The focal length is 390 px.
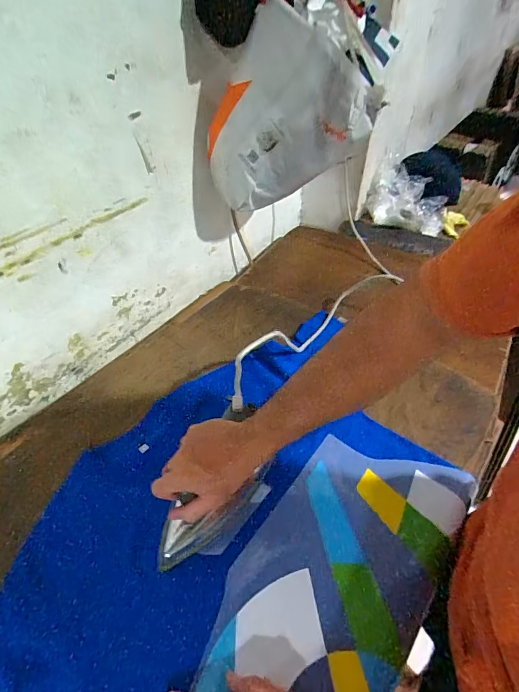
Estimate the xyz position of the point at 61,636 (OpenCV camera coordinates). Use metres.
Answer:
(-0.229, 0.336, 0.449)

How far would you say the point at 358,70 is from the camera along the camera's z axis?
583 millimetres

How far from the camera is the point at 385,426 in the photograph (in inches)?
24.08

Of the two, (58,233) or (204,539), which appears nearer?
(204,539)

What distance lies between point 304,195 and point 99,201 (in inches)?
24.68

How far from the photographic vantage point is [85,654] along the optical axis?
0.43m

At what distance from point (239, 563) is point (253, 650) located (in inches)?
3.65

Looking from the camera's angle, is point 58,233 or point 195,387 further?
point 195,387

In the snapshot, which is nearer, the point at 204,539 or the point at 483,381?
the point at 204,539

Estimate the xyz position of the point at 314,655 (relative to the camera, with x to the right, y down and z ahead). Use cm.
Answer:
(5.9, 33.5, 42.0)

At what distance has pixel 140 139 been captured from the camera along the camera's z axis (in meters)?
0.62

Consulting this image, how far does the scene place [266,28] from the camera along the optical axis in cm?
55.4

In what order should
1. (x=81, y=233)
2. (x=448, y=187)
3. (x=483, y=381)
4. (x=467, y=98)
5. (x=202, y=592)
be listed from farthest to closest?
(x=467, y=98), (x=448, y=187), (x=483, y=381), (x=81, y=233), (x=202, y=592)

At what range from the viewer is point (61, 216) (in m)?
0.57

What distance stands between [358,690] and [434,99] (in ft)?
5.93

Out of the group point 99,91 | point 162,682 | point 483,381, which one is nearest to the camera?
point 162,682

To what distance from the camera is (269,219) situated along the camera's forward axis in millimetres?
1120

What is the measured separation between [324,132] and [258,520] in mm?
589

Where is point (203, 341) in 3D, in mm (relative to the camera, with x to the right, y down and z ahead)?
(-116, -9, 797)

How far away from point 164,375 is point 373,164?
2.498ft

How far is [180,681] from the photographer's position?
1.337 ft

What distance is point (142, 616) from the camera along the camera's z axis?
45.4 cm

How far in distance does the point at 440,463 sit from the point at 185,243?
62.4 centimetres
